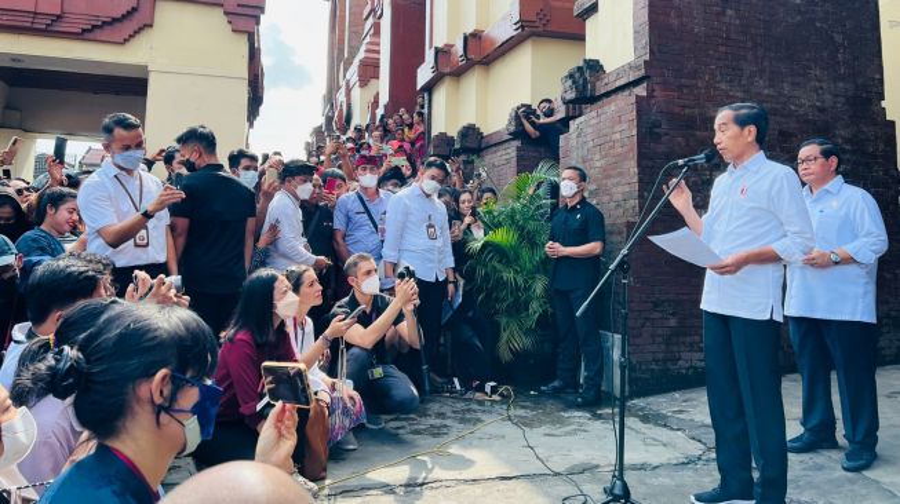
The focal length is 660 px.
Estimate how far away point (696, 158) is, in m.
3.480
